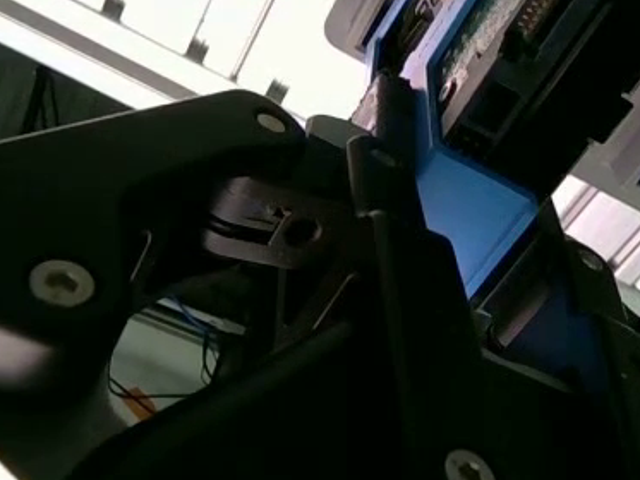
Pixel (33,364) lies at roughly 7 centimetres from the camera.
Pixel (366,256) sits 9 centimetres from the camera.
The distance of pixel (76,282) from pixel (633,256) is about 33 centimetres.
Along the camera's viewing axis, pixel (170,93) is 32 centimetres out.
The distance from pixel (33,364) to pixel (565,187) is 30 centimetres.
